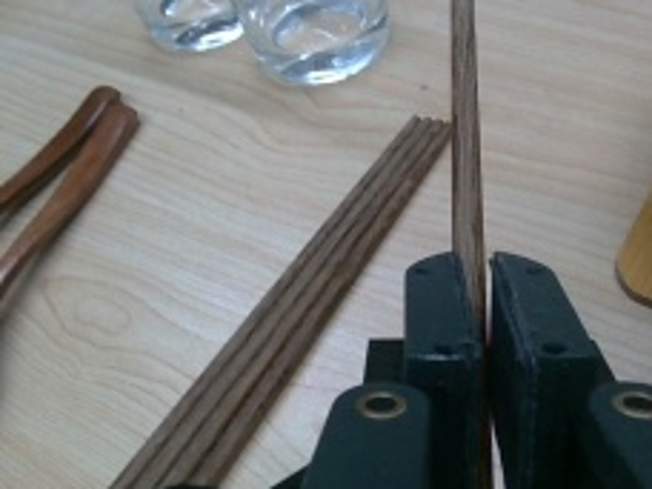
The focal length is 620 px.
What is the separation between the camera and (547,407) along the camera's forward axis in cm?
7.2

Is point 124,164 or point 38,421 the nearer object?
point 38,421

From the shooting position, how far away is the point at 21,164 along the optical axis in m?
0.296

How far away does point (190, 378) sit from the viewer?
0.671 ft

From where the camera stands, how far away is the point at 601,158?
0.705 feet

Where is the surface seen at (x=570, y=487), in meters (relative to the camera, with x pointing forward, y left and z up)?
(0.073, -0.031, -0.031)

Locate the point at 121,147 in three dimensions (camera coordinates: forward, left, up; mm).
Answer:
(283, 86, 41)

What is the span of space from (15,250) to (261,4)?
5.14 inches

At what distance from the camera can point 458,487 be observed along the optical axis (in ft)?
0.251

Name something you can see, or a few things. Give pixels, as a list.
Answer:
- single dark wooden chopstick (467, 95)

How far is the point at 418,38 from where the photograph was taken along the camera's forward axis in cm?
28.3

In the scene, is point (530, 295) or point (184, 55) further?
point (184, 55)

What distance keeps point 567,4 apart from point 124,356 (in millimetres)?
236

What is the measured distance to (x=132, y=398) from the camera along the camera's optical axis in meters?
0.206

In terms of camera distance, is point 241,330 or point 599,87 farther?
point 599,87

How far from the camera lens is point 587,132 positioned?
0.735 ft

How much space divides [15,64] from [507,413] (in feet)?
1.134

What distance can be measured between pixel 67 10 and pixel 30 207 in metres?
0.153
